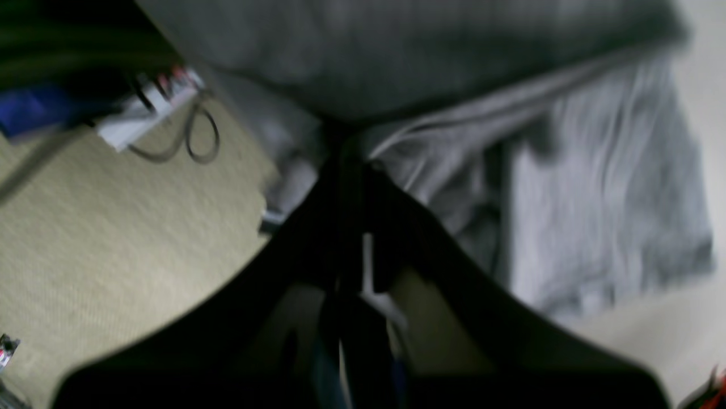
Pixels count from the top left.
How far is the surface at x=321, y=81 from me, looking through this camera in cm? The surface at x=321, y=81 is at a depth of 13.7 centimetres.
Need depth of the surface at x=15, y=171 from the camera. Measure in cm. The surface at x=15, y=171 sits 81.6 centimetres from the camera.
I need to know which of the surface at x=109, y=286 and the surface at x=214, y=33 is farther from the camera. Ranking the surface at x=109, y=286 and the surface at x=214, y=33 by depth, the farther comes out as the surface at x=109, y=286.
